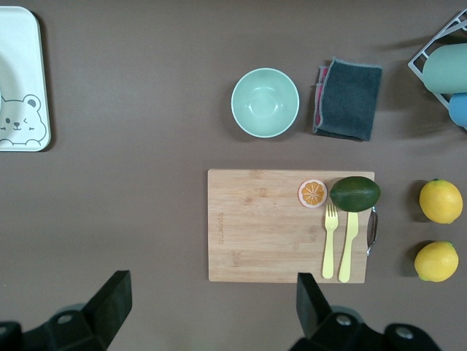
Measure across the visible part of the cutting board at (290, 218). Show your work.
Physical size ≈ 23.7 cm
Edges: (289, 282), (291, 170)
Size in the image = √((291 - 289)² + (282 - 170)²) = 112 px
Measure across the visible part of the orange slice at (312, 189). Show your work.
Physical size ≈ 5.7 cm
Edges: (312, 179), (312, 208)
Size in the image = 208 - 179 = 29 px
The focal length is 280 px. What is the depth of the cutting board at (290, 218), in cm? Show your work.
Distance from the camera = focal length · physical size / size in the image = 280 · 23.7 / 112 = 59.2 cm
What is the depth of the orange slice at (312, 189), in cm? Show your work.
Distance from the camera = focal length · physical size / size in the image = 280 · 5.7 / 29 = 55.0 cm
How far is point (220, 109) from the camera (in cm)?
55.2
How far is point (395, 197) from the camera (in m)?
0.57
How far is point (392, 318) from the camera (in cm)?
61.0
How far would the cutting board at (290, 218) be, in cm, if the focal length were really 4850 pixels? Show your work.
Distance from the camera = focal length · physical size / size in the image = 4850 · 23.7 / 112 = 1026.3 cm
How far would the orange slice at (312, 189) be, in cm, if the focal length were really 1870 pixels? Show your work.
Distance from the camera = focal length · physical size / size in the image = 1870 · 5.7 / 29 = 367.6 cm
